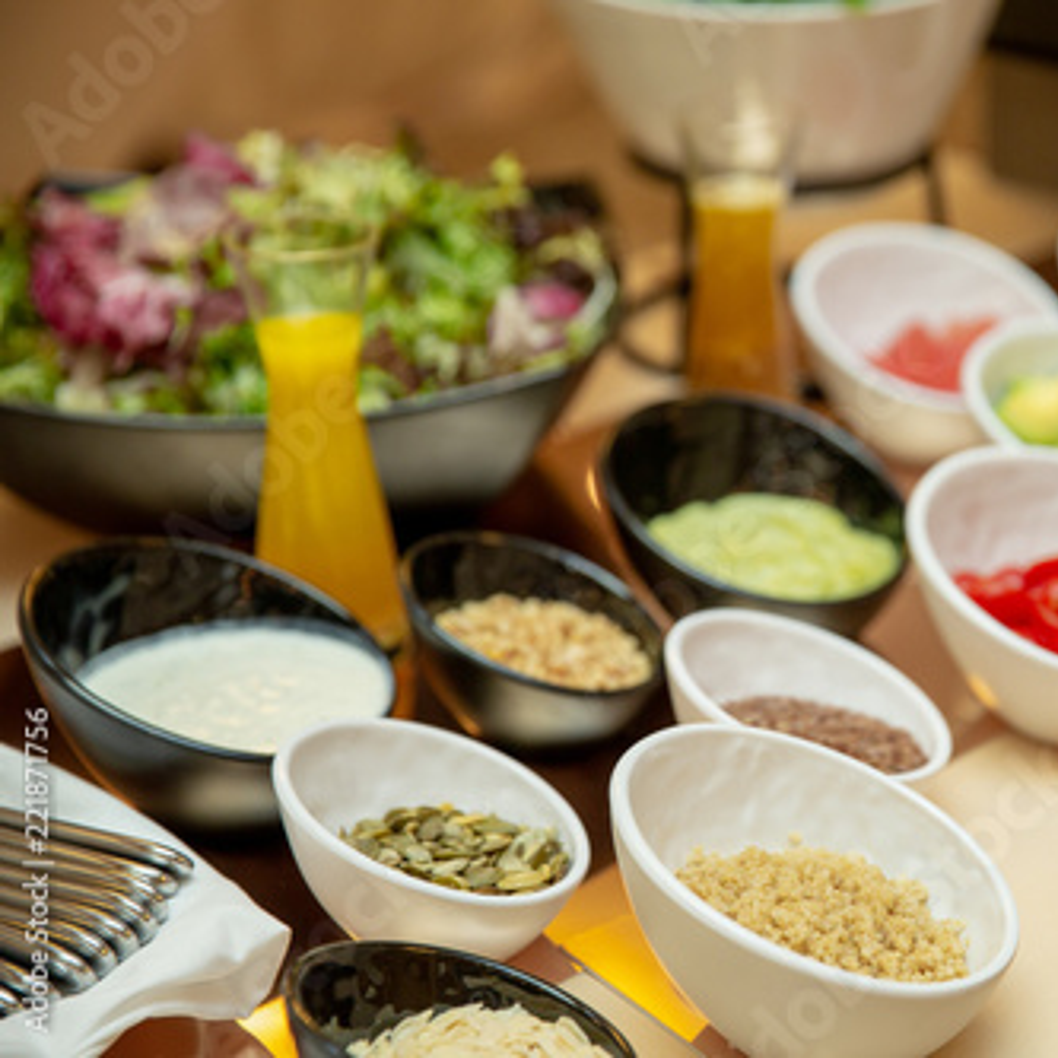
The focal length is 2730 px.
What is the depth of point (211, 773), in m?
0.933
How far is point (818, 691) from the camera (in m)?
1.043
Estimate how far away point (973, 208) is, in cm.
157.9
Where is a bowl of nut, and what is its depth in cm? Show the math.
Location: (427, 837)
Edge pixels: (271, 776), (573, 891)
Size in the image = √((573 - 271)² + (891 - 776)²) = 323 px
Real size ≈ 11.0 cm
Distance = focal length × real size / size in the image = 2730 × 11.0 / 323 = 93.0 cm
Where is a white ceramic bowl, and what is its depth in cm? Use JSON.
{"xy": [1056, 525], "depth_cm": 115.7}
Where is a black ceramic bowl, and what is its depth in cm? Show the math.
Location: (144, 608)
Edge pixels: (106, 541), (239, 830)
Size in the image = √((239 - 106)² + (830 - 541)²) = 318 px
Real size ≈ 11.7 cm
Distance = focal length × real size / size in the image = 2730 × 11.7 / 318 = 100.4 cm
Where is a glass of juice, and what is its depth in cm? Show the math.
Location: (319, 411)
Edge pixels: (290, 211), (389, 649)
Size in the image = √((389 - 290)² + (649 - 211)²) = 449 px
Real size ≈ 17.1 cm
Distance = focal length × real size / size in the image = 2730 × 17.1 / 449 = 104.0 cm
